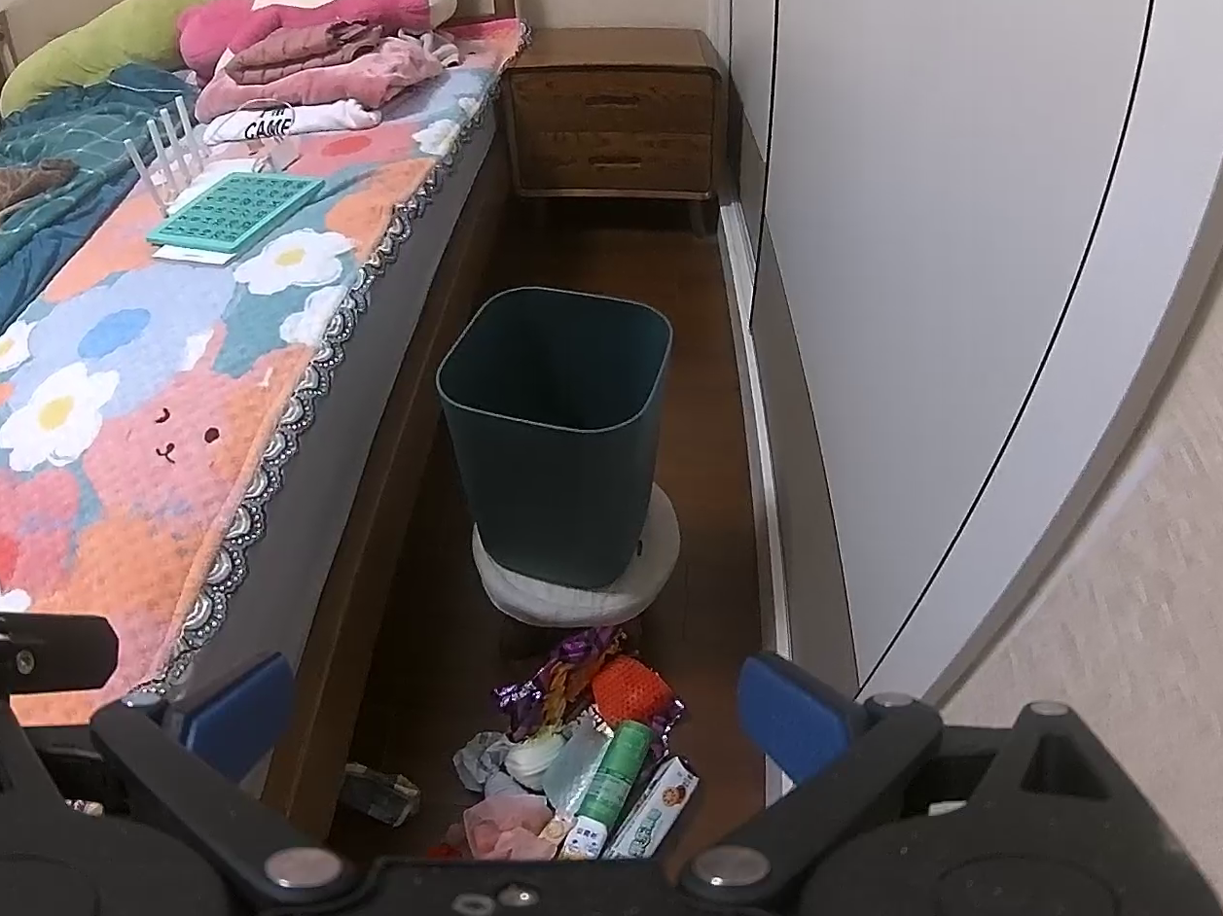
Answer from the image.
Q1. How long is the dark green bin please? Reply in plain English.
A1. In the real world, the longest dimension of the dark green bin is about 33.9 centimetres.

Q2. Quick one: is the dark green bin under 10 centimetres wide? Write 1 for yes and 0 for no.
A2. 0

